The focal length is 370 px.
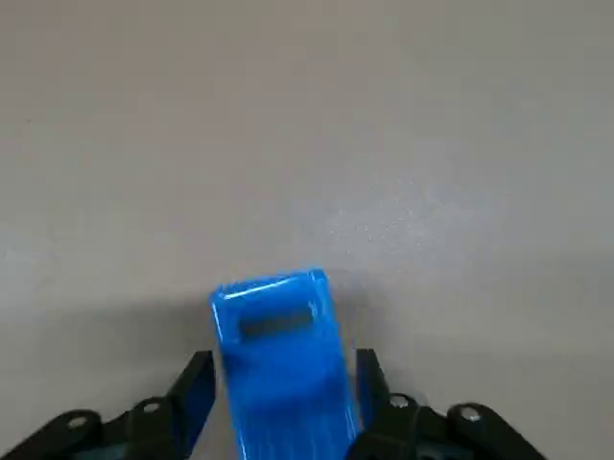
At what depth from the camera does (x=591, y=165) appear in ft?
0.646

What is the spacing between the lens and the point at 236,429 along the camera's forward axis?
148 mm

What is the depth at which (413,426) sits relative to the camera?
0.094 meters

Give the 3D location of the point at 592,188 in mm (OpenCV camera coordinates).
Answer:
(151, -23, 195)

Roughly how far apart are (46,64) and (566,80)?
29.1cm

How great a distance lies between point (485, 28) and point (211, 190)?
17.8 cm

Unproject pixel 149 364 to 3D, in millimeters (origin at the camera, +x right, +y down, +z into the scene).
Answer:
(-81, 68, 188)

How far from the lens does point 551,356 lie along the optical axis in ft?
0.608

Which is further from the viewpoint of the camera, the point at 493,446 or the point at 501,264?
the point at 501,264

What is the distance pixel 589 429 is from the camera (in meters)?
0.181

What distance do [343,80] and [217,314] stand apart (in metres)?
0.142

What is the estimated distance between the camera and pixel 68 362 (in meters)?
0.189

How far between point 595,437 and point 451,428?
0.139 metres

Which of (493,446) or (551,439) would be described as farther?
(551,439)

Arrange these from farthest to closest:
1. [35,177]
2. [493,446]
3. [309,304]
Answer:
[35,177] > [309,304] > [493,446]

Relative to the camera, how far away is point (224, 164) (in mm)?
200

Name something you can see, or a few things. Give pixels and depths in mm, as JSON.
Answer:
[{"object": "blue eraser", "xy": [282, 356], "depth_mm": 151}]

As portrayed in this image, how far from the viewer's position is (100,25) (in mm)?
212
